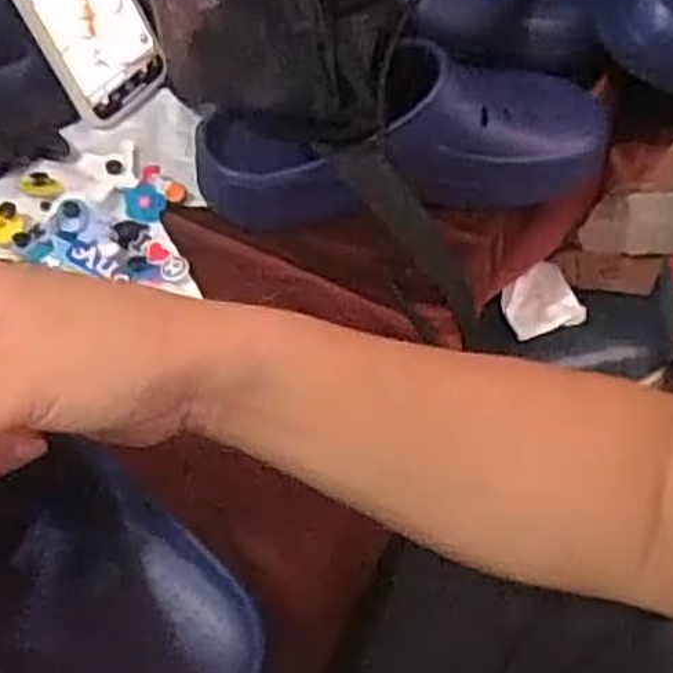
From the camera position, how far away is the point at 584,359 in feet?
2.524

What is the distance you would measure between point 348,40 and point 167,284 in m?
0.177

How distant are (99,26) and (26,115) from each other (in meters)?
0.075

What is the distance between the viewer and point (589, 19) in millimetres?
677

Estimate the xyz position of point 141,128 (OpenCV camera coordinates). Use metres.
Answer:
(-0.128, -0.136, 0.607)

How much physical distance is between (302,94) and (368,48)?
47 mm

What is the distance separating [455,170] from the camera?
0.570m

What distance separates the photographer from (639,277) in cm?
77.8

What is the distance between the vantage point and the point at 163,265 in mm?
533

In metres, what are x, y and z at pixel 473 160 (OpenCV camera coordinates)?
(0.084, -0.107, 0.569)

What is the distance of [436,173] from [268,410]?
283mm

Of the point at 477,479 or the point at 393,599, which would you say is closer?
the point at 477,479

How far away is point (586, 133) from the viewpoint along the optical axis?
0.596 meters

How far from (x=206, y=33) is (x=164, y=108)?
8.0 centimetres

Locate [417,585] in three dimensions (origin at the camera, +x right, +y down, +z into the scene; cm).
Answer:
(4.0, 12.4, 45.7)

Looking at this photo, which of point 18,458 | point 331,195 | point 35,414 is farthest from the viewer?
point 331,195

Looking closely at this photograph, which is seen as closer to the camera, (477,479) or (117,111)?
(477,479)

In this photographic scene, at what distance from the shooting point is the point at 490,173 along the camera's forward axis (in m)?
0.577

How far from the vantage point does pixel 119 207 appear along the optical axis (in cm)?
55.7

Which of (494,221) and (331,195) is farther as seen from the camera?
(494,221)

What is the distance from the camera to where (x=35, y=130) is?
0.599 meters

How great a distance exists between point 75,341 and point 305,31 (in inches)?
12.13

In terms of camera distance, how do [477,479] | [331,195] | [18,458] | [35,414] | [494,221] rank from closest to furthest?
[35,414]
[18,458]
[477,479]
[331,195]
[494,221]
